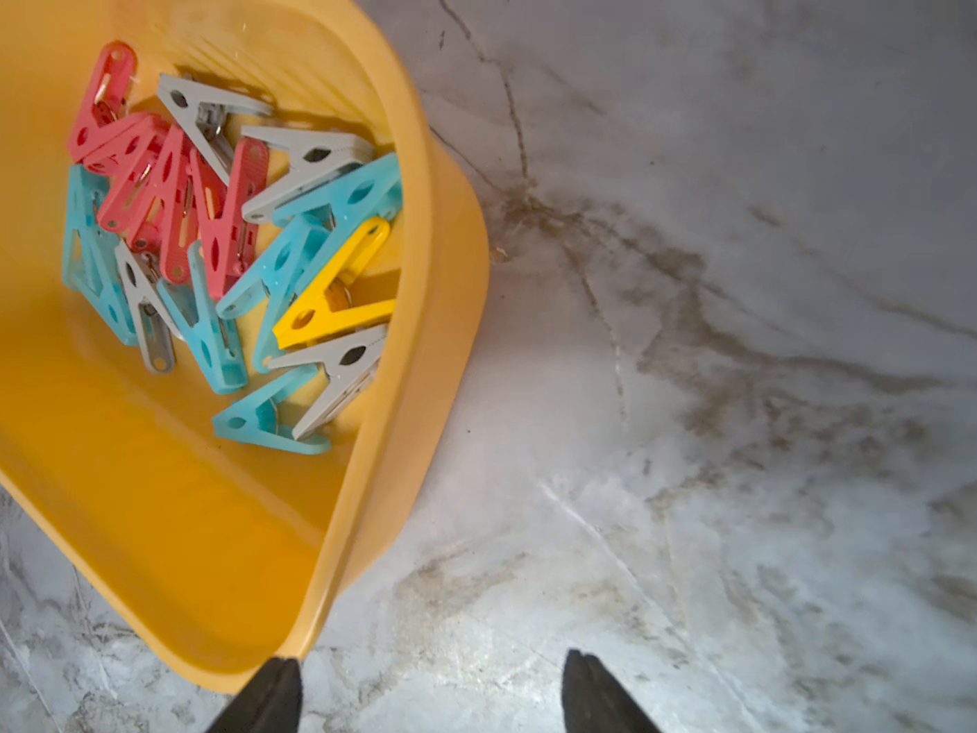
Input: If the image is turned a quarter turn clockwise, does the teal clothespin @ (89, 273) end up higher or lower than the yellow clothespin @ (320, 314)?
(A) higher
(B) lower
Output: A
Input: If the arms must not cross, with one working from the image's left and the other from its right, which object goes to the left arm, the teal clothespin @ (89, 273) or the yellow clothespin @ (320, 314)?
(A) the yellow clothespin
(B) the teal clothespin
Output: B
